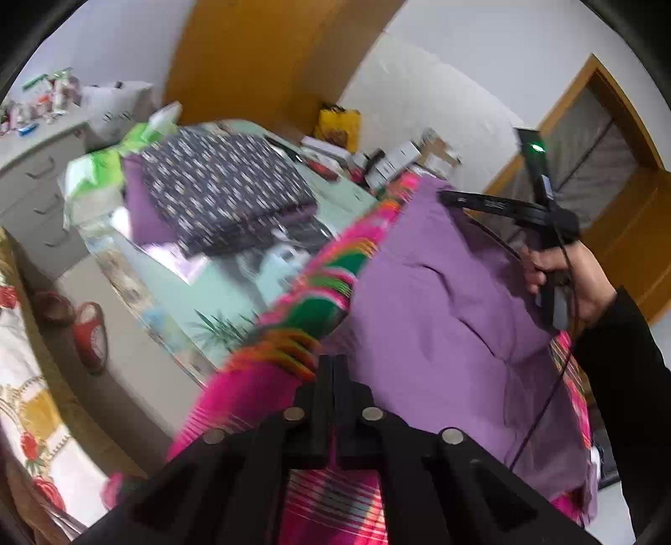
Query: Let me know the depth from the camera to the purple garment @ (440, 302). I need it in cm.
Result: It's about 24.3 cm away.
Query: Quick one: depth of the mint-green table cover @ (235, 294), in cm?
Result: The depth is 30.0 cm.
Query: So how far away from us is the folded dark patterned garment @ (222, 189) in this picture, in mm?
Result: I'd estimate 302 mm.
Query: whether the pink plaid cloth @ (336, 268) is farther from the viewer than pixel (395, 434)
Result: Yes
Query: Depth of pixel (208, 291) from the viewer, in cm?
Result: Looks like 28.3 cm.
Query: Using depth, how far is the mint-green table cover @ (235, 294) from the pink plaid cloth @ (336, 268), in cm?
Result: They're about 14.3 cm apart.
